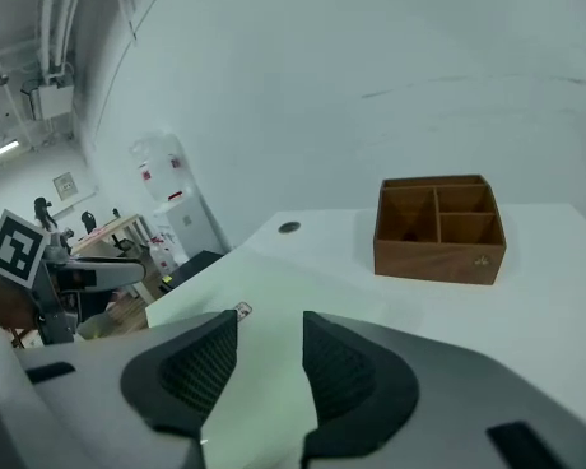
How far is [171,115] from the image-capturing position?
3.060ft

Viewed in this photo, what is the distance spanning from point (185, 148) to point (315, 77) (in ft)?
3.012

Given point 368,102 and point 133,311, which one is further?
point 133,311

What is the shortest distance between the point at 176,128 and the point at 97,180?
3.985 metres

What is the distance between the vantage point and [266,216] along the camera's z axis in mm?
1040

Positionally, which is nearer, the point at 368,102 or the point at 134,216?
the point at 368,102

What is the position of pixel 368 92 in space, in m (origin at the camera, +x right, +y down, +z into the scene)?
(0.260, -0.450, 0.517)

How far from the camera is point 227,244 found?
139.7cm

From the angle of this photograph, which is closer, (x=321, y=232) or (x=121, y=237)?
(x=321, y=232)

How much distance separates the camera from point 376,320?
263 millimetres

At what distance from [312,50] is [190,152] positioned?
918 millimetres

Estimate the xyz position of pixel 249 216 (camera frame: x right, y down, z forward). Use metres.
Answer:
(-0.258, -0.108, 1.108)

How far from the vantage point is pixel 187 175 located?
1.157 meters

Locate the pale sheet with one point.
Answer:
(265, 400)

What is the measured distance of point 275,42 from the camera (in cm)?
51.4

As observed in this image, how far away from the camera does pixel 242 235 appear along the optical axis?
1.243 meters

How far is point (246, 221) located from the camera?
114.2 centimetres

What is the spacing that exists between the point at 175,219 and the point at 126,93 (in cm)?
125.4
